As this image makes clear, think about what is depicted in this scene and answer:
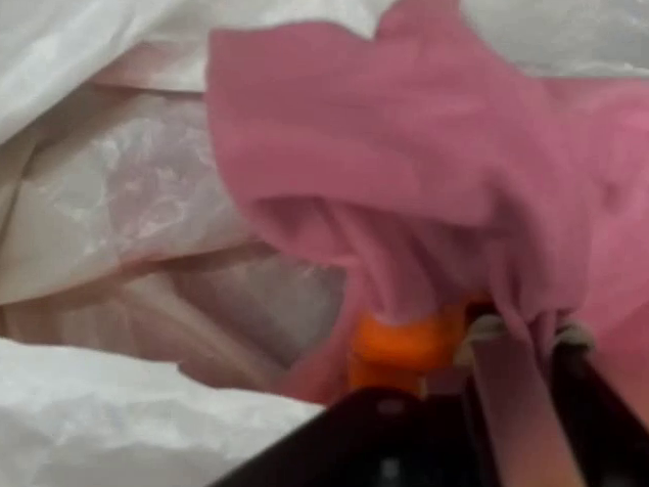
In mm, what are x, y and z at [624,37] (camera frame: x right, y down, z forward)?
(94, -65, 230)

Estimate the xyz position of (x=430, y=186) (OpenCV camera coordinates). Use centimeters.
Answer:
(2.0, -1.0, 13.7)

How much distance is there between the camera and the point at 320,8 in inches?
8.28

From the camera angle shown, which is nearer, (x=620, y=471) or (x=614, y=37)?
(x=620, y=471)

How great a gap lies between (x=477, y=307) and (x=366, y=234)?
0.027 meters

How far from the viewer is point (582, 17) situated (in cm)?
22.7

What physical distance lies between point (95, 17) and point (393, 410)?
13.6cm

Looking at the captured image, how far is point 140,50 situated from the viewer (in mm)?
211

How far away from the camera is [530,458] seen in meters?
0.096

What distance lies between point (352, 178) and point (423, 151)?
0.014 meters

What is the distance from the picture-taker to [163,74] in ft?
0.705

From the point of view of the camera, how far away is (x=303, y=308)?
0.242 m

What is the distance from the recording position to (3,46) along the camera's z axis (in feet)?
0.663

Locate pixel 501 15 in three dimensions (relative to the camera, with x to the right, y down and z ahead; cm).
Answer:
(5.4, -6.9, 22.4)

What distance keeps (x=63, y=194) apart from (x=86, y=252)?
1.7 centimetres

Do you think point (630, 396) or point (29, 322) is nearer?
point (630, 396)

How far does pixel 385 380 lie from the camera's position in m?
0.151

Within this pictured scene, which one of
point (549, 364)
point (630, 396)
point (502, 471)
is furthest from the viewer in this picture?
point (549, 364)

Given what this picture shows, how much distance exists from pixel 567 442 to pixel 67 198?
167 millimetres

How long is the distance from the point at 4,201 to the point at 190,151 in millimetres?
53

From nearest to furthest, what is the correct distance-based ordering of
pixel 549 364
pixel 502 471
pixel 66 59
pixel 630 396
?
pixel 502 471 → pixel 630 396 → pixel 549 364 → pixel 66 59

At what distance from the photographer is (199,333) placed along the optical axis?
242 mm

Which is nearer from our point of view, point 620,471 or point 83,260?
point 620,471
